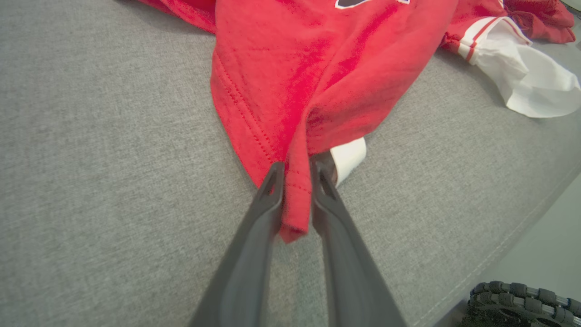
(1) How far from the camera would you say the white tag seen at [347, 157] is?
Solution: I'd estimate 11.9 centimeters.
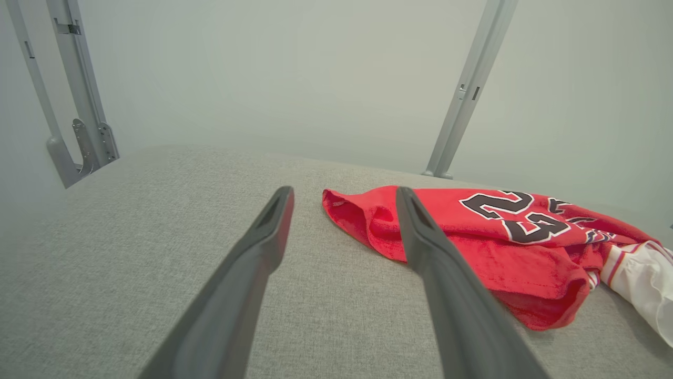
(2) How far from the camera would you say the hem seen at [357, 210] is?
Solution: I'd estimate 28.2 centimeters.
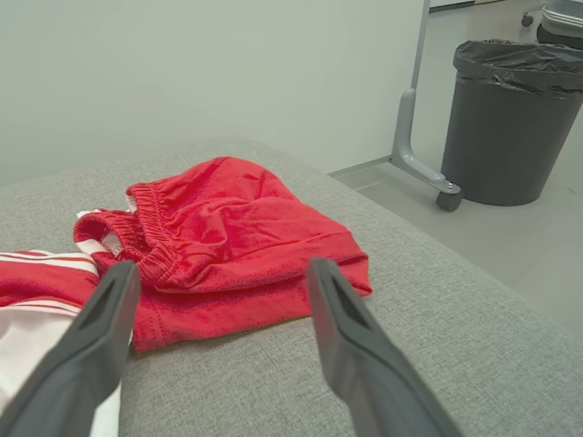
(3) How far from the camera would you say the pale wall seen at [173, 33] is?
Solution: I'd estimate 73.2 centimeters.
